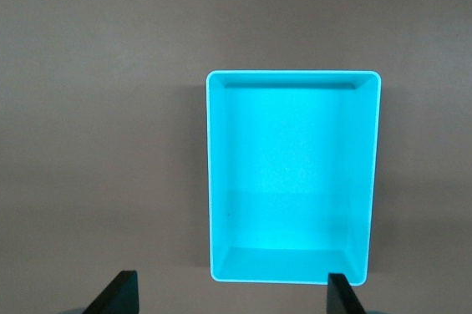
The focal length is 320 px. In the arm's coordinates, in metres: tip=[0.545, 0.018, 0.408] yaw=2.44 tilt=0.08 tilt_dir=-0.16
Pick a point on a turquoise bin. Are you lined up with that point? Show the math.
Turquoise bin: pixel (292, 134)
Spot straight below the gripper: (263, 160)
Error right in the picture: about 0.050 m
Error up in the picture: about 0.046 m
Picture right, in the arm's axes = (cos(yaw), sin(yaw)) = (cos(2.44), sin(2.44)) = (-0.764, 0.645)
Picture up, in the arm's axes = (-sin(yaw), cos(yaw)) = (-0.645, -0.764)
Move = error right * picture right + error up * picture up = 0.050 * (-0.764, 0.645) + 0.046 * (-0.645, -0.764) = (-0.068, -0.003) m
Target = tip + move = (0.545, 0.018) + (-0.068, -0.003) = (0.477, 0.015) m
Length of the move = sqrt((-0.068)^2 + (-0.003)^2) = 0.068 m
Lined up (within 0.02 m)? 0.068 >= 0.02, so no
